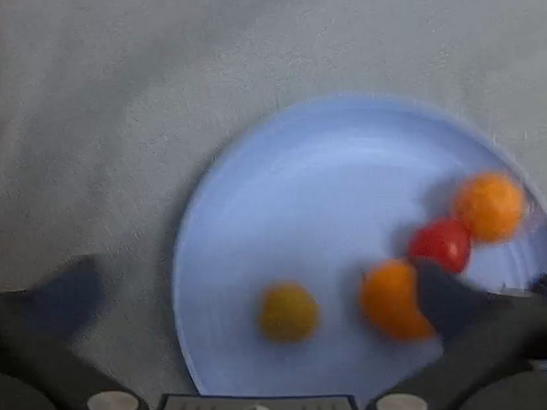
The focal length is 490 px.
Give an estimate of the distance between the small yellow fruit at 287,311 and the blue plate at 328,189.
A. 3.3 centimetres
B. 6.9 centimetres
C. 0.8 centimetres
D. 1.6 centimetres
B. 6.9 centimetres

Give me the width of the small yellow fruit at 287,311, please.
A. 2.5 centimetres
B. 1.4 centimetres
A. 2.5 centimetres

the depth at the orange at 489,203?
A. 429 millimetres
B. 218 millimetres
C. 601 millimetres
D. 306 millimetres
B. 218 millimetres

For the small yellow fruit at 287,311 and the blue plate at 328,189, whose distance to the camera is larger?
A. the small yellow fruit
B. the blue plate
B. the blue plate

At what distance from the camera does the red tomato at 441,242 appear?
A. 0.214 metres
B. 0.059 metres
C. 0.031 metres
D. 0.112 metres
A. 0.214 metres

